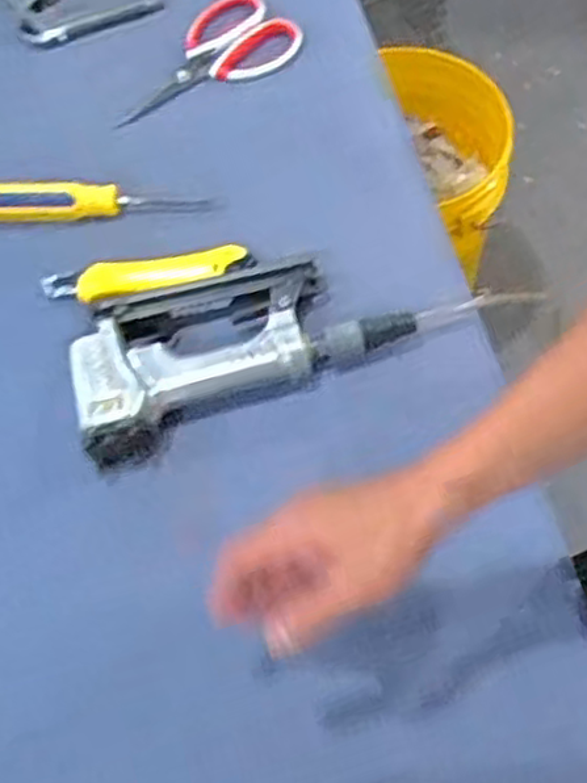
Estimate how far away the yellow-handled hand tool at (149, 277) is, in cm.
67.1
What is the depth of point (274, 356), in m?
0.623
